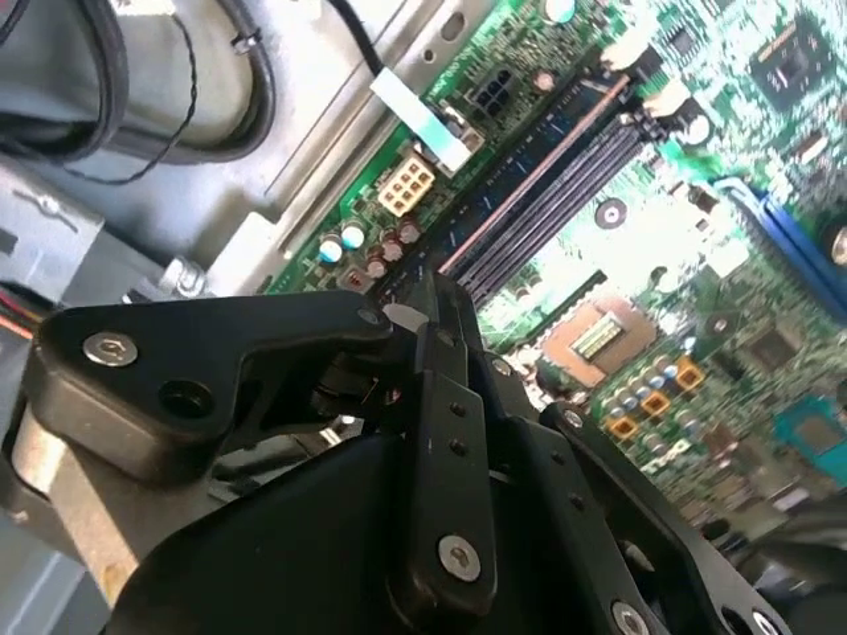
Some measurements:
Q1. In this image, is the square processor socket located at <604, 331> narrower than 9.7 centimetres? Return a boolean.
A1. true

